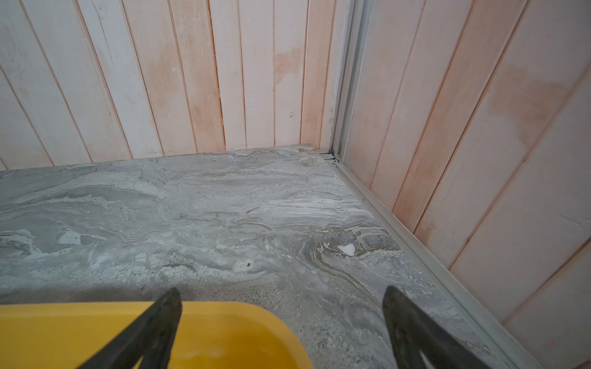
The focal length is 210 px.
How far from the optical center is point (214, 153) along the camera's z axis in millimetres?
481

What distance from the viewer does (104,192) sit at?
351 mm

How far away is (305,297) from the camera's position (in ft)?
0.694

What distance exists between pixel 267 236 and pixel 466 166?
0.850 feet

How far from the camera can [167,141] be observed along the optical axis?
1.493 feet

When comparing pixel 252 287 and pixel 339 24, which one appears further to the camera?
pixel 339 24

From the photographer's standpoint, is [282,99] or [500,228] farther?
[282,99]

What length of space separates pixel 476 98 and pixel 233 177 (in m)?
0.366

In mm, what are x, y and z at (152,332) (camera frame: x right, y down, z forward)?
(-47, 51, 75)

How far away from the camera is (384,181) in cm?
38.8

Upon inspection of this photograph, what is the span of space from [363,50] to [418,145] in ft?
0.736

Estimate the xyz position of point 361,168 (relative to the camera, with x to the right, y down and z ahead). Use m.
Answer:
(0.171, -0.028, 0.455)

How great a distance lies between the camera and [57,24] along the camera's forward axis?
343mm

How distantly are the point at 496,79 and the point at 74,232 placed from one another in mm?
531

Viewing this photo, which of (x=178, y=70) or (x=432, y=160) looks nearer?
(x=432, y=160)

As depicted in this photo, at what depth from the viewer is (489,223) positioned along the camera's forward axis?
228mm

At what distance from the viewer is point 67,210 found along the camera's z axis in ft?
1.027

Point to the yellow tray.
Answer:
(224,335)
